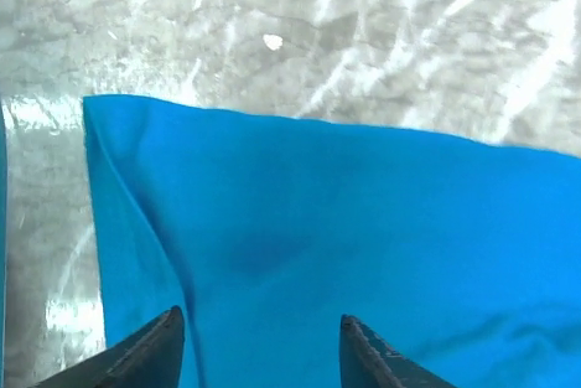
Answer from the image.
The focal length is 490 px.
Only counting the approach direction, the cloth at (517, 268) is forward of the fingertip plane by 84 mm.
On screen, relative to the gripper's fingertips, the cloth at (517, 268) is higher.
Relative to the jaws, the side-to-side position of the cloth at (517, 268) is 132 mm right.
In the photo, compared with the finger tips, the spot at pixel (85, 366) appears lower.
